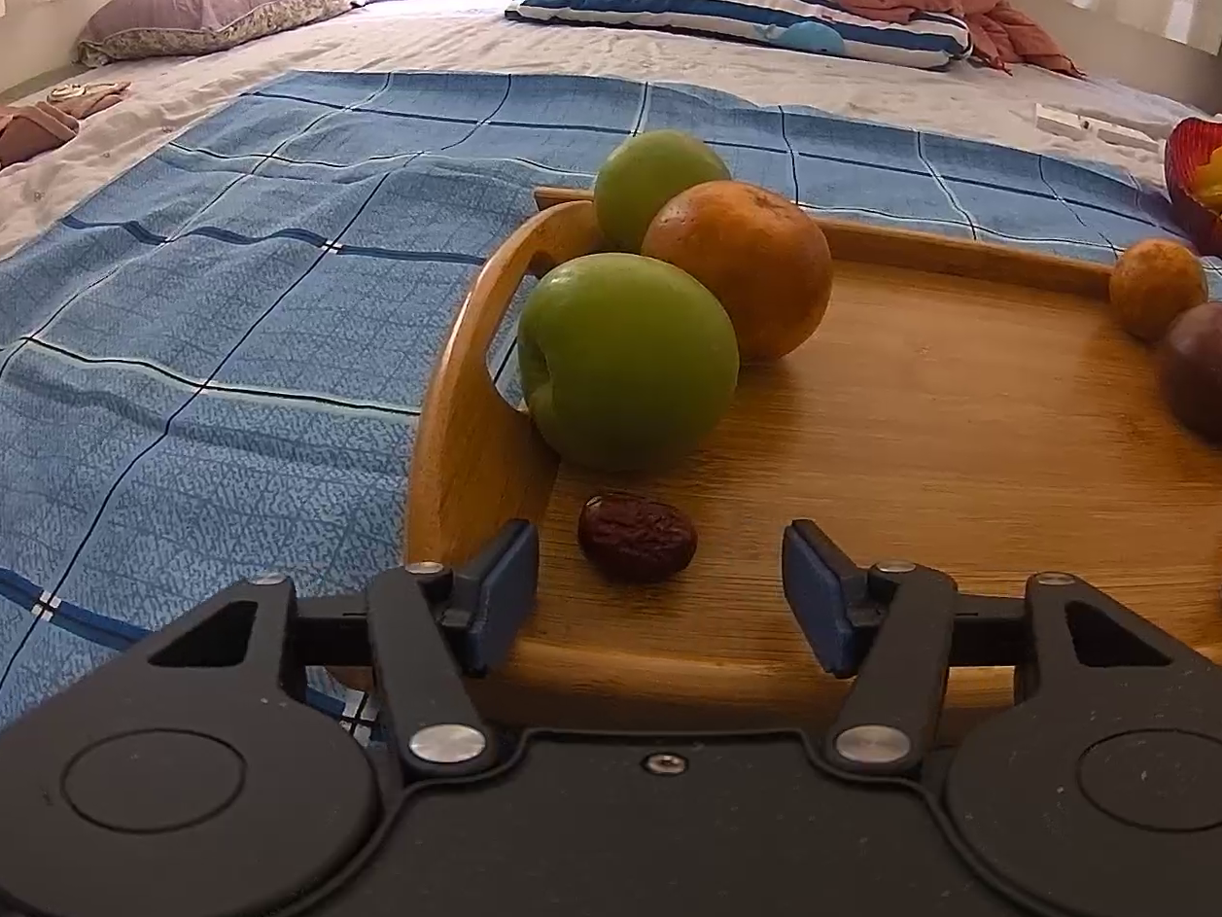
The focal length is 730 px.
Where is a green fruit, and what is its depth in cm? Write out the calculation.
Location: (627, 348)
Edge pixels: (519, 361), (738, 361)
Size in pixels = 738 - 519 = 219 px
Physical size ≈ 5.8 cm
Depth = focal length × physical size / size in pixels = 730 × 5.8 / 219 = 19.3 cm
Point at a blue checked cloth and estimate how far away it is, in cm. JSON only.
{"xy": [173, 401], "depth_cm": 21.3}
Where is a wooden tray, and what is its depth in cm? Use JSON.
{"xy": [967, 418], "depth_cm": 24.0}
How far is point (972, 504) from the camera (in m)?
0.20
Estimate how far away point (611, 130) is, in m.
0.48
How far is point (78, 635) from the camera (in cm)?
13.3
